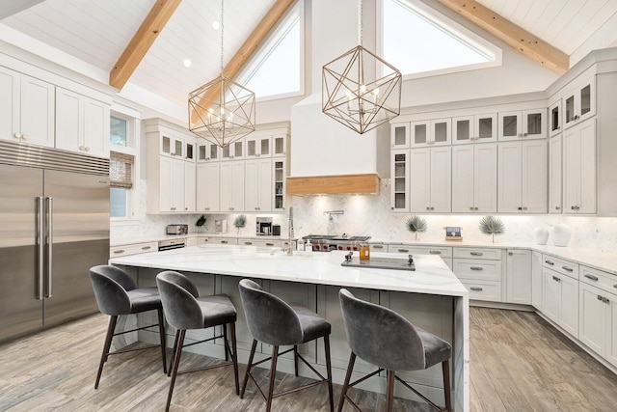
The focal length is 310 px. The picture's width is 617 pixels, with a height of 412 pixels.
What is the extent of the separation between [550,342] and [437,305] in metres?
2.08

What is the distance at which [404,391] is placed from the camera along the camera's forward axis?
2234mm

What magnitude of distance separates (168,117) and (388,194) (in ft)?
13.9

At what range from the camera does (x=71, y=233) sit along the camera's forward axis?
3701mm

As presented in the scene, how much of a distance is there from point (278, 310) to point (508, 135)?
4.25 metres

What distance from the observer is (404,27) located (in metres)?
5.29

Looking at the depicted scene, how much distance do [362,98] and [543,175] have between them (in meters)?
3.48

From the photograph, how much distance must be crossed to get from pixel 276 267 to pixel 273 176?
3.49 m

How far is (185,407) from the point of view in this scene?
7.03 feet

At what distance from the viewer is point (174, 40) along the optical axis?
196 inches

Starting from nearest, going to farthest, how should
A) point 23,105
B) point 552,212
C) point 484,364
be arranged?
point 484,364
point 23,105
point 552,212

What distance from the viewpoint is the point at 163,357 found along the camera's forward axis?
8.41 ft

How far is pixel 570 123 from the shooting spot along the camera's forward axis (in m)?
3.65

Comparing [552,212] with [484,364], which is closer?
[484,364]

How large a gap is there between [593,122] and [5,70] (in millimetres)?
6022

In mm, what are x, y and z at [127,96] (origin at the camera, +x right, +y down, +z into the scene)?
(-2889, -1741, 4961)

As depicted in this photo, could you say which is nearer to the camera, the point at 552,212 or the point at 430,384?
the point at 430,384

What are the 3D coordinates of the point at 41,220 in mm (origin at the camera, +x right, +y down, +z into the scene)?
(-2903, 158, 3381)

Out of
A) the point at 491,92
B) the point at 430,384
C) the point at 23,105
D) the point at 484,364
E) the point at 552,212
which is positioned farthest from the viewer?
the point at 491,92

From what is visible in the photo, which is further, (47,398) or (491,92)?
(491,92)

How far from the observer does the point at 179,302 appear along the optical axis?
208cm

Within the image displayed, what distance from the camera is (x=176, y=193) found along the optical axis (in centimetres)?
572

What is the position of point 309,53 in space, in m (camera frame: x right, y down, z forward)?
(0.03, -2.86, 5.83)
